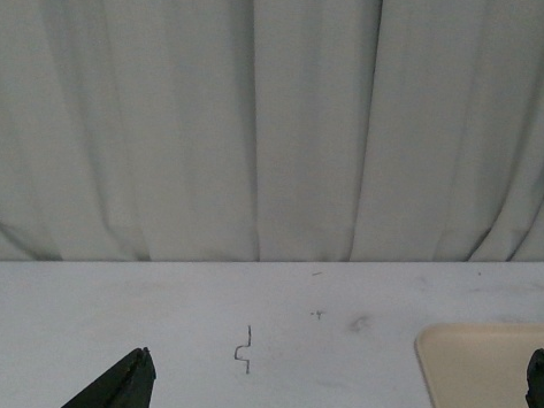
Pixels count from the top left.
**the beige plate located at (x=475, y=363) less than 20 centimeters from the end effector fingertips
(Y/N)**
N

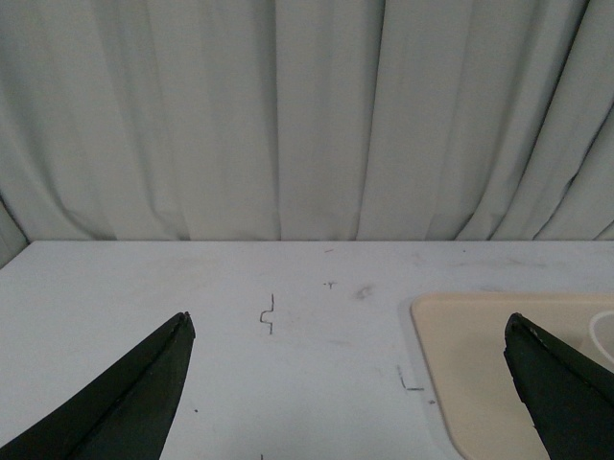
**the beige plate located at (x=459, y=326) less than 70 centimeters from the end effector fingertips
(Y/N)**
Y

